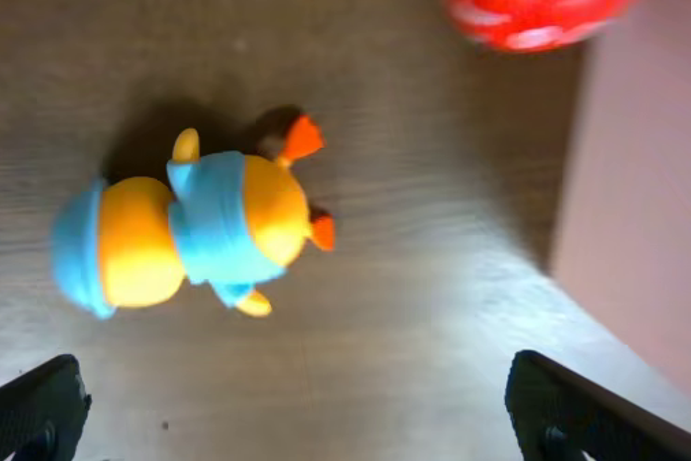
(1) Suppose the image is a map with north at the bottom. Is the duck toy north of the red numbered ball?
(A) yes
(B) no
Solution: (A) yes
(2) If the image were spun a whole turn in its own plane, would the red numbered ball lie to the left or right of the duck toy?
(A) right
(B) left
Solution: (A) right
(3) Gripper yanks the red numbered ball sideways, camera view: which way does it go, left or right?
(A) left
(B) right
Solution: (A) left
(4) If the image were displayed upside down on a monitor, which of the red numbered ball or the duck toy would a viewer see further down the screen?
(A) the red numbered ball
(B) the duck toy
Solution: (A) the red numbered ball
